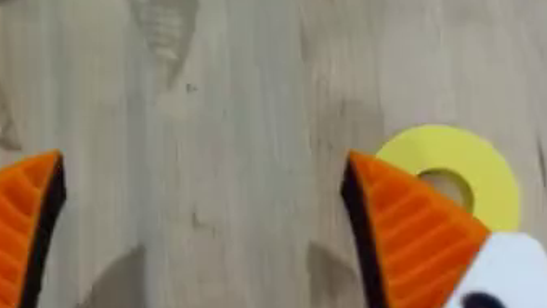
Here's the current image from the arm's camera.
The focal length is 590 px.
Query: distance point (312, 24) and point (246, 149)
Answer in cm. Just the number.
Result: 9.5
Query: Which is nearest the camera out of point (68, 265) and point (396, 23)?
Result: point (68, 265)
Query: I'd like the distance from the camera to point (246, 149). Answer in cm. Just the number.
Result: 36.7
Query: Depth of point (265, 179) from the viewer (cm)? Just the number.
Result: 36.3
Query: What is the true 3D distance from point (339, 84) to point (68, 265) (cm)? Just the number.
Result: 20.2
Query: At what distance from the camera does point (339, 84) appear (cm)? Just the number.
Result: 38.3
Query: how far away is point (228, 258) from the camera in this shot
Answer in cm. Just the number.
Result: 34.9
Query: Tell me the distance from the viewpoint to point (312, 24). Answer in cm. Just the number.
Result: 39.2
